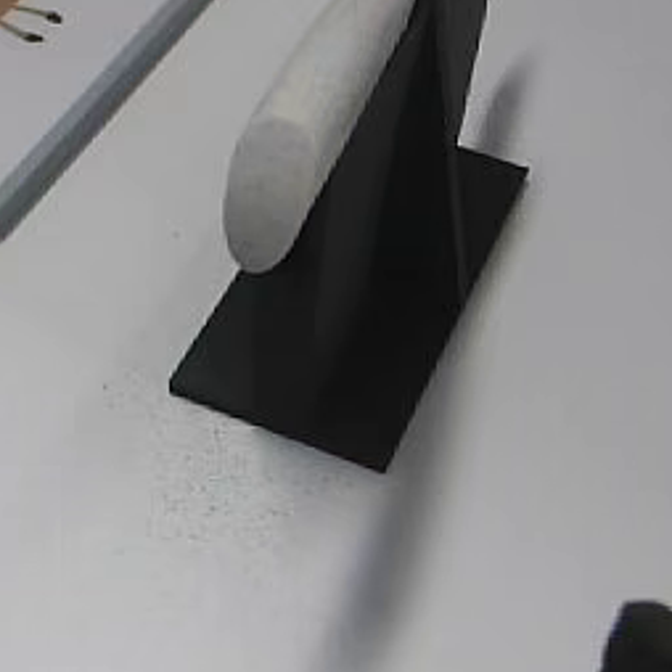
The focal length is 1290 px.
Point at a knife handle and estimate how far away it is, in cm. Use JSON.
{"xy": [300, 130], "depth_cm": 27.7}
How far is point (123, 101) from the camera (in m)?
0.52
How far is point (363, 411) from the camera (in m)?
0.43
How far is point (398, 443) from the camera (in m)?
0.42
